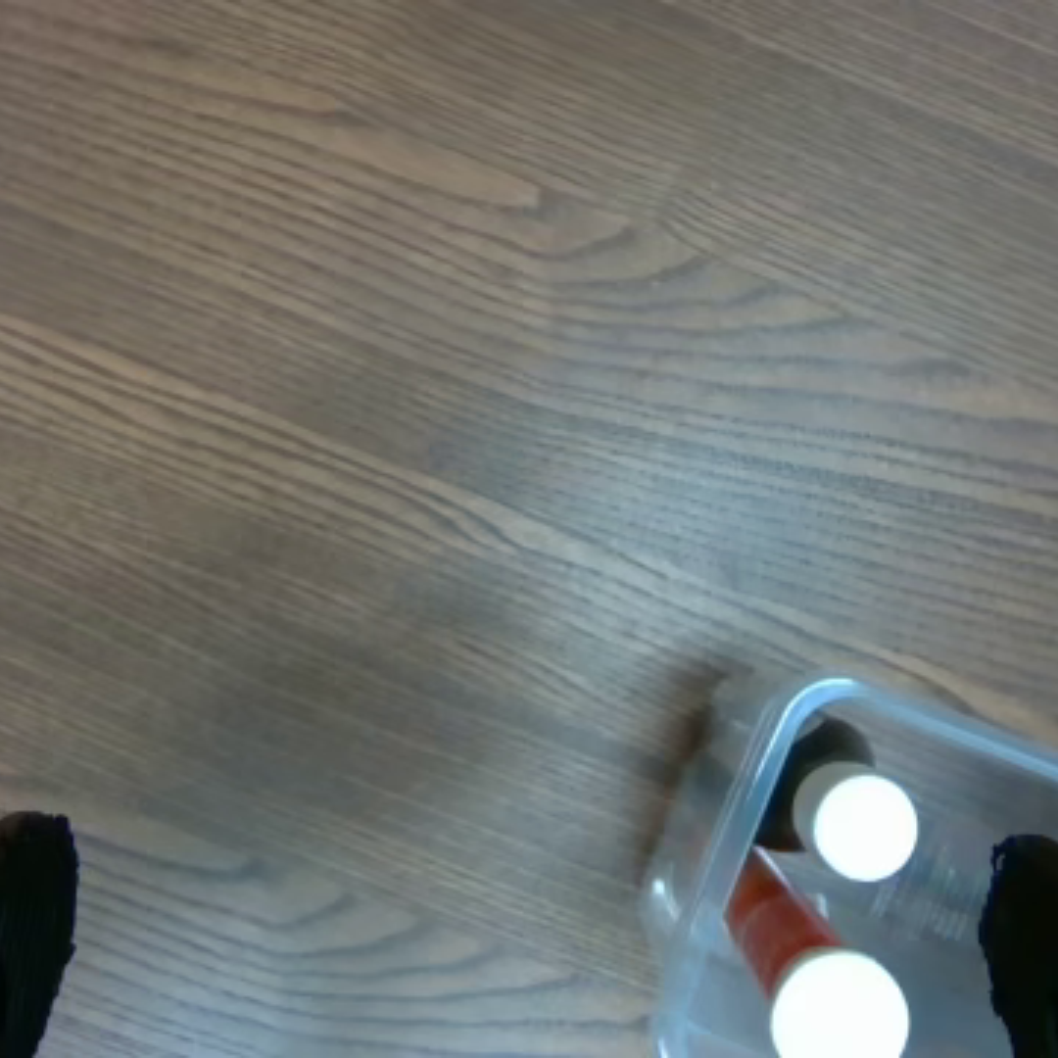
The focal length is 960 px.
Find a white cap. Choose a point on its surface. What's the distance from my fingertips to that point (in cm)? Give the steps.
Where the fingertips would meet: at (517, 869), depth ≈ 9.5 cm
White cap: at (839, 1009), depth ≈ 23.7 cm
Ahead = object depth − fingertip depth = 23.7 − 9.5 = 14.2 cm
Right of the fingertips ≈ 7.9 cm
Down from the fingertips ≈ 8.6 cm
Straight-line distance = √(ahead² + right² + down²) = √(14.2² + 7.9² + 8.6²) = 18.4 cm
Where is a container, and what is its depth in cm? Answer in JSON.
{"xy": [997, 789], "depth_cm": 38.3}
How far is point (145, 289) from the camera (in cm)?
36.5
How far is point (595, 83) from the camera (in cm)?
37.8
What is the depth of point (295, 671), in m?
0.366
